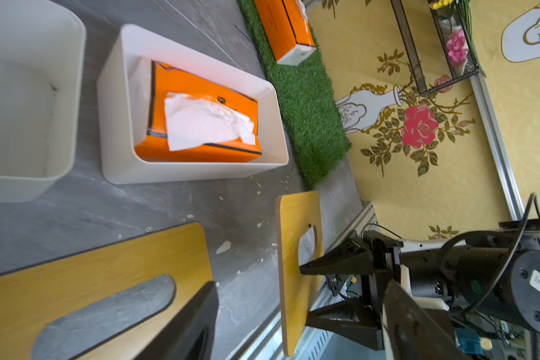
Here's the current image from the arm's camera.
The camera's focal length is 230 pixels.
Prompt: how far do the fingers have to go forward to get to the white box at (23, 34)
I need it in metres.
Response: 0.154m

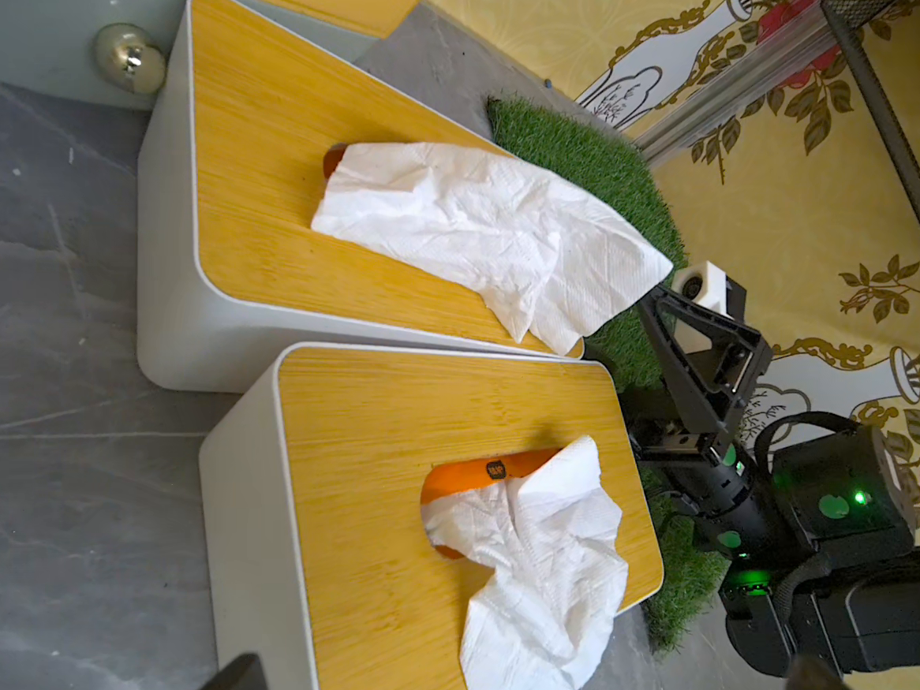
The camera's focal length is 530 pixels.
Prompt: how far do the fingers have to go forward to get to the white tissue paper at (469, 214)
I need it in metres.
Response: 0.160m

